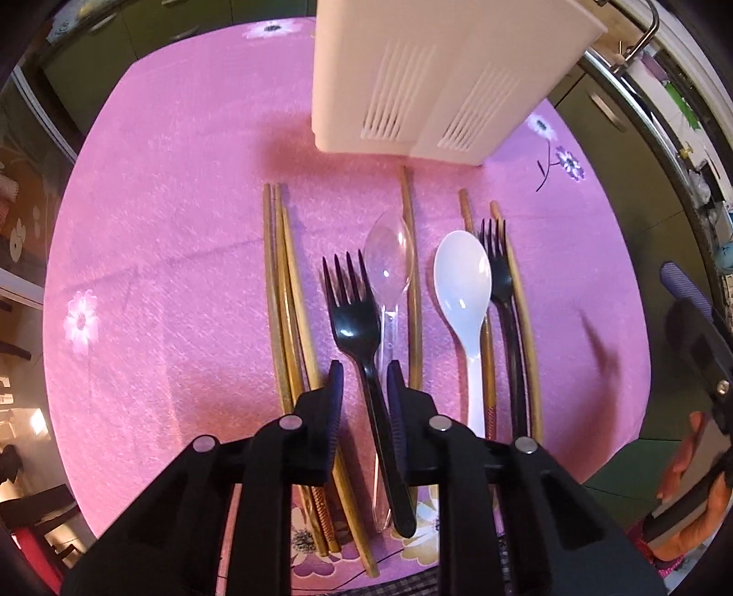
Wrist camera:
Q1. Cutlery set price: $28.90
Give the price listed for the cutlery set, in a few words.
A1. $28.90

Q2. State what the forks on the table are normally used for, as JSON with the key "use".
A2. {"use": "eating food"}

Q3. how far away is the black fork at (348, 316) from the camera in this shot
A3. 0.149 meters

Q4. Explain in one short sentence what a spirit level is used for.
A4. A spirit level is used to check whether a surface is perfectly horizontal or vertical.

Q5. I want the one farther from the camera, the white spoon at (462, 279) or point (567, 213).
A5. point (567, 213)

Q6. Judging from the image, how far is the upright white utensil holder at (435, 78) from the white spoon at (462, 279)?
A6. 0.115 meters

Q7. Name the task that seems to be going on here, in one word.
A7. Sorting

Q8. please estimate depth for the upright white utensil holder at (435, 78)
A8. 0.108 meters

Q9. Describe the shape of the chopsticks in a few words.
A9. Long, thin and straight

